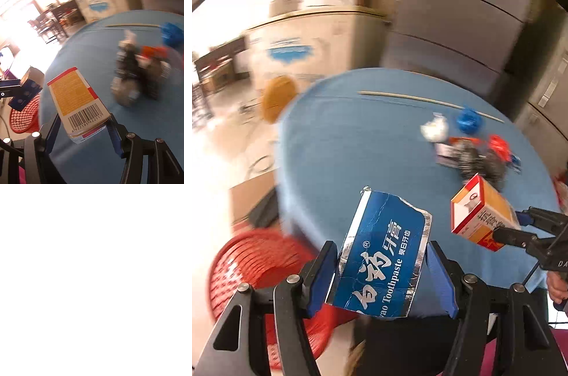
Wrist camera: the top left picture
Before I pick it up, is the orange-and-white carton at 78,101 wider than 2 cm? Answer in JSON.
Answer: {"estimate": true}
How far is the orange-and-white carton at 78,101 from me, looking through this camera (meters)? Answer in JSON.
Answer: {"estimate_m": 0.105}
